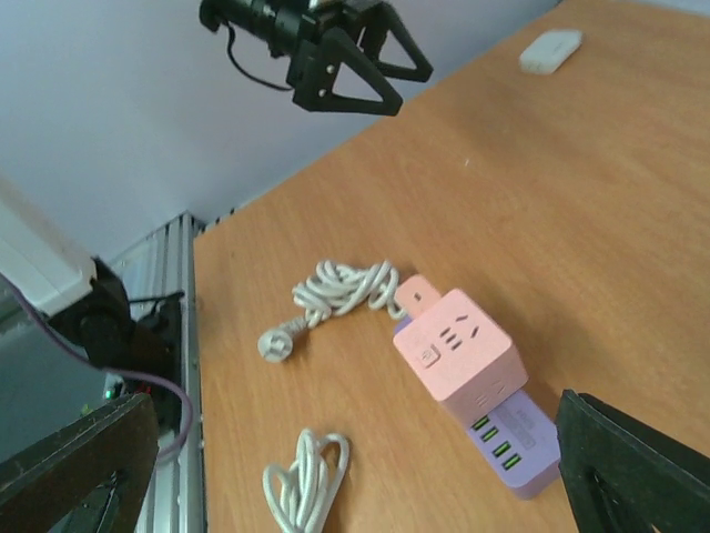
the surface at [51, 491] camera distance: 6.4 cm
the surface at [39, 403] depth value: 61.5 cm
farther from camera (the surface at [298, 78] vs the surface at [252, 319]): The surface at [252, 319]
